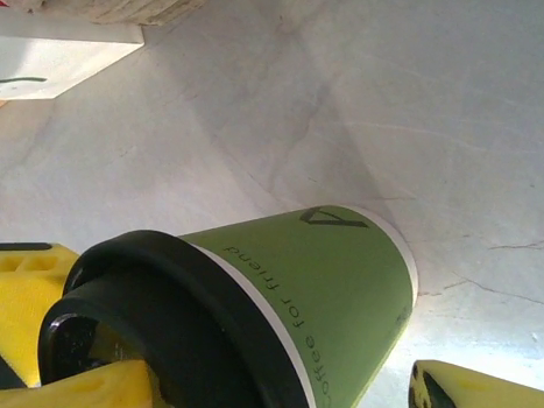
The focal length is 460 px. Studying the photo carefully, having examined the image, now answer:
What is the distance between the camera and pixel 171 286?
0.328ft

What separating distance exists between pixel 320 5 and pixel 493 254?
0.117 meters

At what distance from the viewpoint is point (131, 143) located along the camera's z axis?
0.279m

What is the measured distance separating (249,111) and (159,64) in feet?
0.223

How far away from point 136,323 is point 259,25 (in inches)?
6.13

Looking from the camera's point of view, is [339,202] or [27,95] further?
[27,95]

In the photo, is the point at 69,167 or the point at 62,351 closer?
the point at 62,351

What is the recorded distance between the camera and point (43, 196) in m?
0.360

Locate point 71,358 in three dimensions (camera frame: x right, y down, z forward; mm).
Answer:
(-52, 40, 118)

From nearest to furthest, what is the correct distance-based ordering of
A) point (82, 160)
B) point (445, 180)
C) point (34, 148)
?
point (445, 180)
point (82, 160)
point (34, 148)

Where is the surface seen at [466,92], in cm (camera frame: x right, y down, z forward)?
(6.8, -3.9, 15.9)

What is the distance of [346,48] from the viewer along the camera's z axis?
183 mm

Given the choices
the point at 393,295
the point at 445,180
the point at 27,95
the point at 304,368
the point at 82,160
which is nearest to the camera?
the point at 304,368

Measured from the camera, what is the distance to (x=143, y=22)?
180 mm

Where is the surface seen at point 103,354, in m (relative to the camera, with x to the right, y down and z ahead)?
(-0.042, 0.038, 0.113)

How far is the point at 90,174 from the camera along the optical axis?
312 millimetres

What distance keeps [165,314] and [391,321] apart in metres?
0.080

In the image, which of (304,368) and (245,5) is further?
(245,5)

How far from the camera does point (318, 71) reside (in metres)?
0.192

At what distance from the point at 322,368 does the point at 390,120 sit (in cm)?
10.7

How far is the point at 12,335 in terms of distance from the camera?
6.71 inches

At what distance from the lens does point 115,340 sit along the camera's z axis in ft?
0.347

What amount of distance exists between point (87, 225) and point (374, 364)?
10.13 inches
